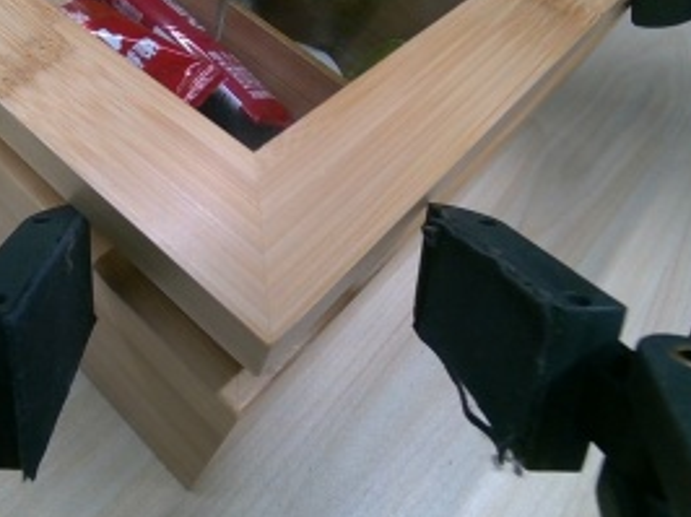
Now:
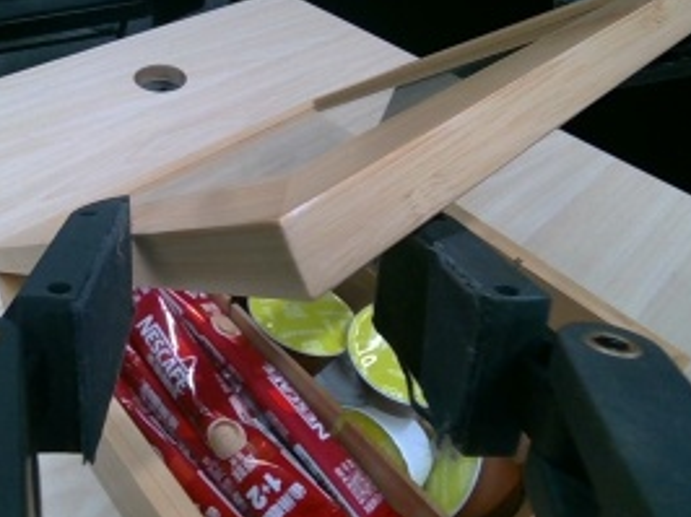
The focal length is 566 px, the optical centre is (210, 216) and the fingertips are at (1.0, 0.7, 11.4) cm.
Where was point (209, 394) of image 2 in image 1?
out of view
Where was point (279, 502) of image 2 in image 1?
[131, 48]
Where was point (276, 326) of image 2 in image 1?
out of view
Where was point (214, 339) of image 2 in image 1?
out of view
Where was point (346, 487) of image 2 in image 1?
[224, 68]
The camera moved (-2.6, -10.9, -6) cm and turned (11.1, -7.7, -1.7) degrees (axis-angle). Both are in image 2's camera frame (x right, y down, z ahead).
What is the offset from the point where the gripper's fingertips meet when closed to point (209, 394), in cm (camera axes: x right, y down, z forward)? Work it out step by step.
Same point in image 1: out of view, so can't triangulate
Estimated depth ~ 22.2 cm
Right of the camera = (x - centre x) * depth / focal length = (209 - 210) * 22.2 / 566 = 0.0 cm
Down from the camera = (y - centre y) * depth / focal length = (394 - 216) * 22.2 / 566 = 7.0 cm
Offset = (right, down, depth) - fingertips = (0.0, 7.0, 22.2) - (1.0, 0.7, 11.4) = (-1.0, 6.3, 10.8) cm
Between the fingers? no
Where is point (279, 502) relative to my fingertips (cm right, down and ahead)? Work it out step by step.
Same point in image 1: (131, 48)
Lens distortion: small
Without the rotation = (131, 48) rotated by (-11.1, 7.7, 1.7) degrees = (212, 162)
Shift in y = 162 - 502 = -340 px
Pixels from centre = 162 - 216 = -54 px
Depth = (focal length * move down - pixels from centre * move ahead) / shift = (566 * (-10.9) - (-54) * (-6)) / (-340) = (-6169.4 - 324) / (-340) = -6493.4 / (-340) = 19.1 cm
Right of the camera = (x - centre x) * depth / focal length = (279 - 210) * 19.1 / 566 = 2.3 cm
Down from the camera = (y - centre y) * depth / focal length = (502 - 216) * 19.1 / 566 = 9.7 cm
Offset = (right, down, depth) - fingertips = (2.3, 9.7, 19.1) - (1.0, 0.7, 11.4) = (1.3, 9.0, 7.7) cm
Between the fingers? no
